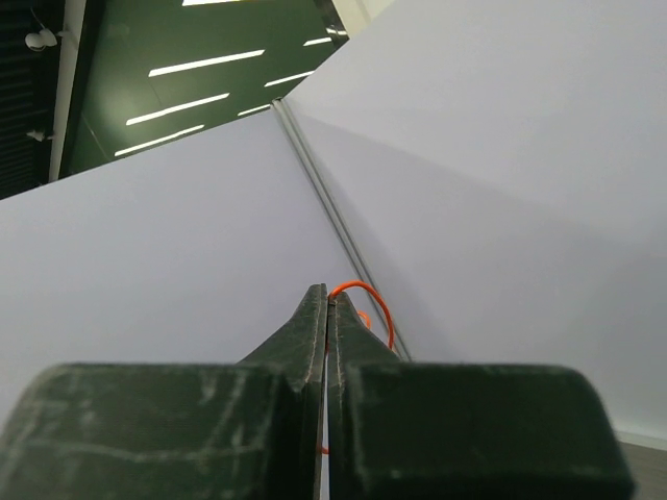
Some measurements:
**Question:** The point at [285, 53]: more than 2 meters from the lens or not?
**Answer:** yep

**Question:** Find the distance between the point at [64, 143] and the point at [285, 321].
**Answer:** Somewhere around 2.15 meters.

**Question:** Along the viewing direction, how far away is the point at [282, 65]?
**Answer:** The point at [282, 65] sits about 2.84 meters away.

**Question:** Which of these two is further from the camera: the point at [480, 128], the point at [137, 17]?
**Answer:** It would be the point at [137, 17].

**Question:** Find the distance between the point at [535, 72] and the camera.
**Answer:** Estimated at 0.62 meters.

**Question:** Find the distance between the point at [285, 321] and the camera.
**Answer:** Estimated at 0.98 meters.

**Question:** Need depth of the point at [64, 143] from the camera.
**Answer:** It's roughly 2.35 meters from the lens.

**Question:** If you measured straight from the point at [535, 72] to the point at [137, 17] with a ruler, what would you get?
**Answer:** 2.60 meters or so.

